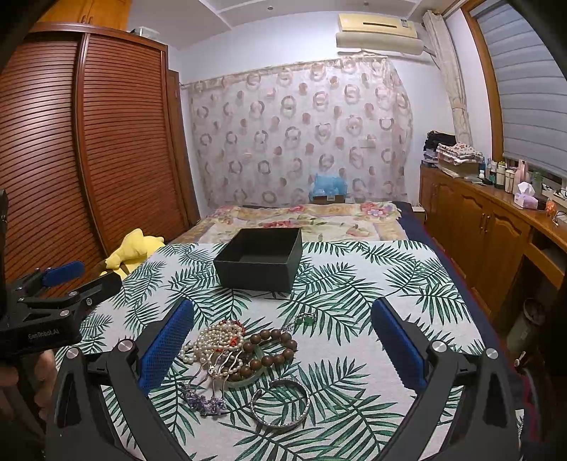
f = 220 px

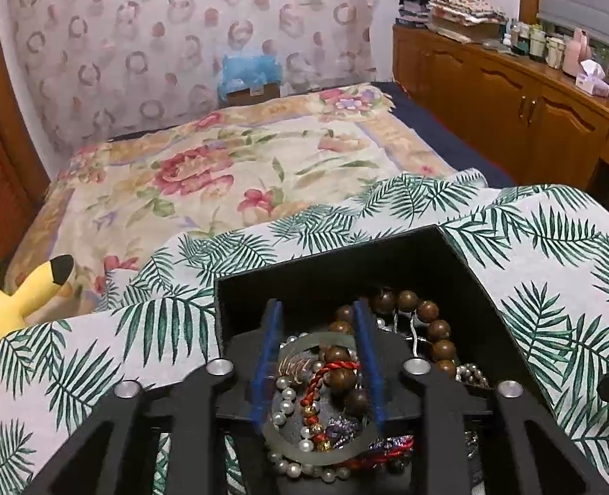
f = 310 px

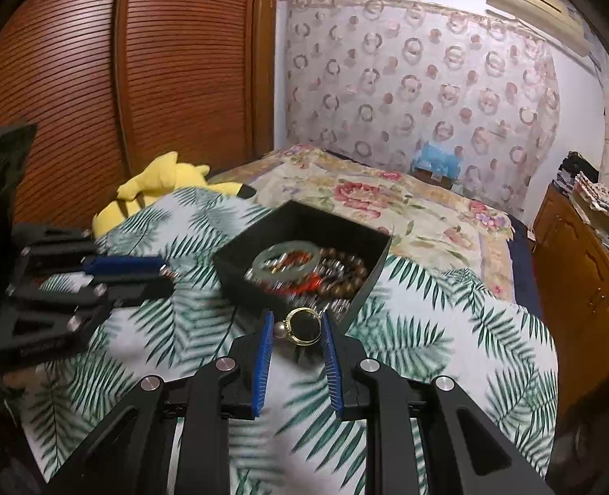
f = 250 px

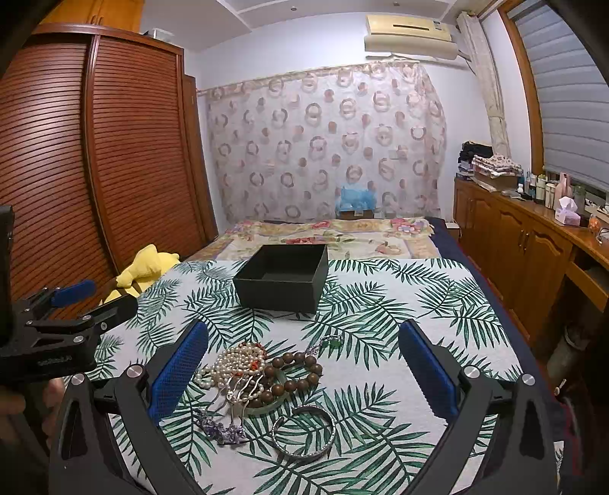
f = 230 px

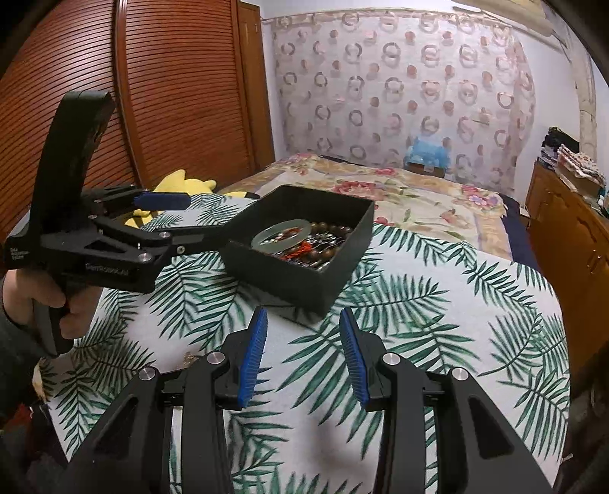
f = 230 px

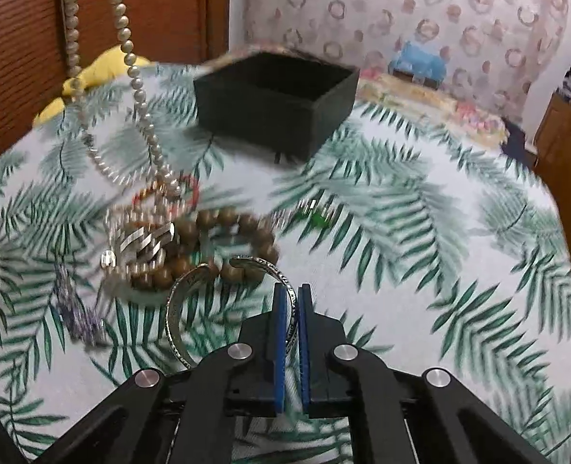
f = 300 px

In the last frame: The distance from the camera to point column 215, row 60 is 118.4 cm.
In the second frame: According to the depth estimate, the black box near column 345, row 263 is 16.6 cm from the camera.
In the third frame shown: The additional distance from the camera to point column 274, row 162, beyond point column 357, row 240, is 96.3 cm.
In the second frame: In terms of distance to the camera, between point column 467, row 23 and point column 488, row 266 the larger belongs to point column 467, row 23.
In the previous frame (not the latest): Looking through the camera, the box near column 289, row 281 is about 19.6 cm away.
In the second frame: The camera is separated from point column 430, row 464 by 4.6 cm.
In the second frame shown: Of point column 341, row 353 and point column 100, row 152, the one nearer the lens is point column 341, row 353.
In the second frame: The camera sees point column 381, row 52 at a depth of 173.6 cm.
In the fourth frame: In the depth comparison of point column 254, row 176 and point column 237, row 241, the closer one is point column 237, row 241.
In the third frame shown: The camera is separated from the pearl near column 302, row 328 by 11.8 cm.
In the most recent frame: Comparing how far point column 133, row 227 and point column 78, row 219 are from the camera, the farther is point column 78, row 219.
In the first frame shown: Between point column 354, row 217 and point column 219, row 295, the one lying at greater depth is point column 354, row 217.
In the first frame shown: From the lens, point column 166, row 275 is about 42.9 cm away.
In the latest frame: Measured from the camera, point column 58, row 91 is 52.2 cm away.
